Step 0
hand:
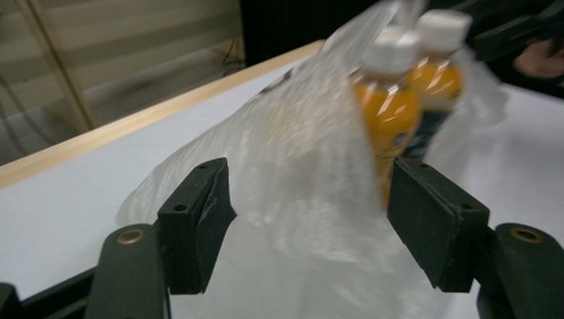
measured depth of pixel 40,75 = 113.1 centimetres
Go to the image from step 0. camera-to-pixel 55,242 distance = 24.2 centimetres
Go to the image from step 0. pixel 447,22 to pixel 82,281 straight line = 22.9 centimetres
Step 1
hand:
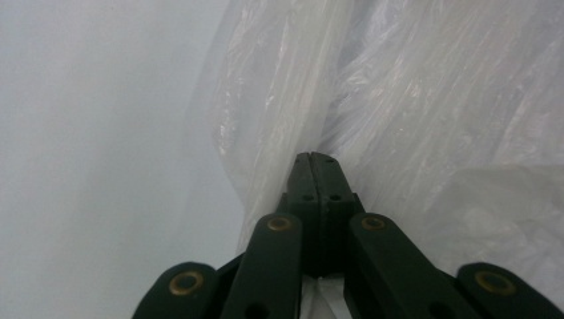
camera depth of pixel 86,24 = 14.5 centimetres
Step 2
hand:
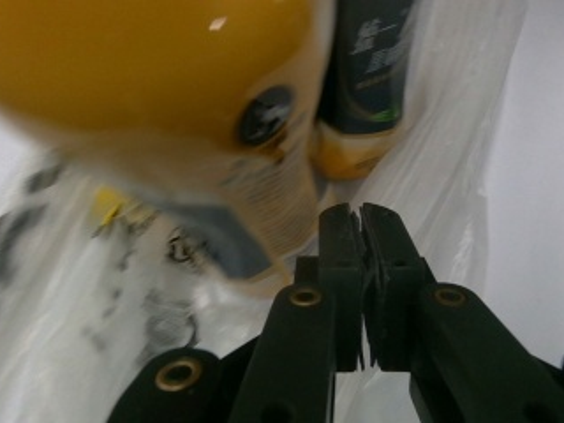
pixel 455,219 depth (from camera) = 17.4 centimetres
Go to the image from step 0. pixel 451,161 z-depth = 34.5 centimetres
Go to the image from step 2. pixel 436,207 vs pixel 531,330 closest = pixel 531,330
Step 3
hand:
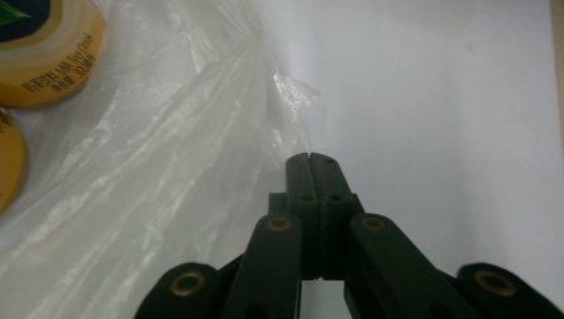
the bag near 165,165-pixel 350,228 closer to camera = pixel 350,228
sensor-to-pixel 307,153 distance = 12.3 centimetres
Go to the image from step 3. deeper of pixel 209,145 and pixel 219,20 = pixel 219,20
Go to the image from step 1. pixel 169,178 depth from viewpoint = 14.1 centimetres
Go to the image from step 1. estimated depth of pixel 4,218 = 14.1 centimetres
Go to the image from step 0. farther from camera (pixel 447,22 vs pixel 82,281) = pixel 447,22
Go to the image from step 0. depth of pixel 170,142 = 34.6 centimetres
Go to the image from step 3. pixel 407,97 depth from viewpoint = 13.4 centimetres
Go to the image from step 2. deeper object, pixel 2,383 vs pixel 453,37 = pixel 453,37
